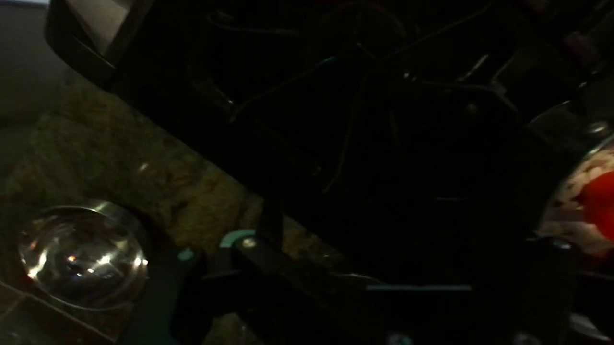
Question: Which of the mottled stone desk near (163, 178) and the surface at (545, 124) is at the front, depth-wise?
Answer: The surface at (545, 124)

Question: Could you check if the small round steel bowl near (84, 257) is closer to the camera than 58 centimetres?
Answer: Yes

Question: The surface at (416, 31) — depth?
Answer: 28 centimetres

Question: Tell me how far into the scene the surface at (383, 27) sits, measured from the camera.
Answer: 28 centimetres

Question: Length of the straight line joining the small round steel bowl near (84, 257) and the surface at (137, 132)?
Answer: 14 centimetres

Question: Which one's further back, the surface at (137, 132) or the surface at (19, 274)?
Answer: The surface at (19, 274)

